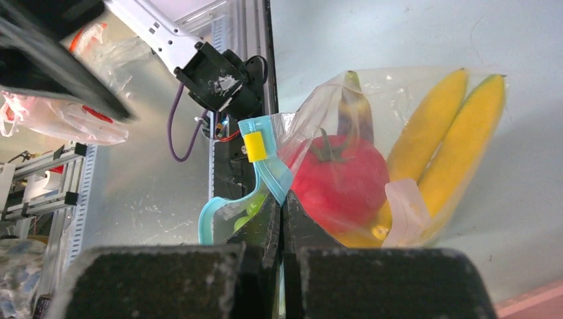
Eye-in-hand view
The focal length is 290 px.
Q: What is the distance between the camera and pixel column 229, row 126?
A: Depth: 20.6 inches.
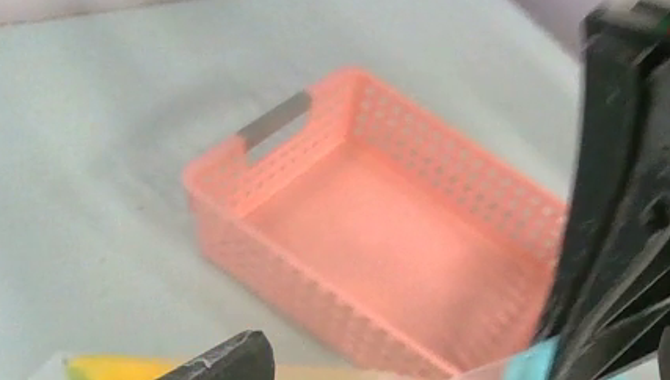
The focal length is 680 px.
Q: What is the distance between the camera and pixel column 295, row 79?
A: Depth: 28.9 inches.
